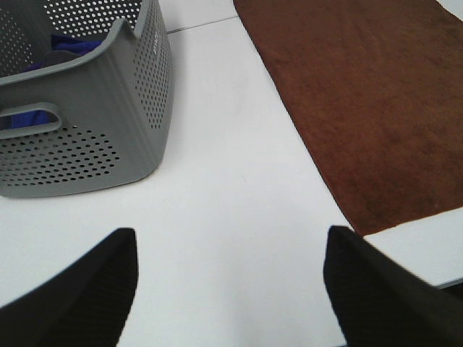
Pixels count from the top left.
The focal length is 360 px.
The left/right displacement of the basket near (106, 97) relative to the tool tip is 12 cm left.
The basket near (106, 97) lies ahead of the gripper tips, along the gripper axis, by 25 cm.
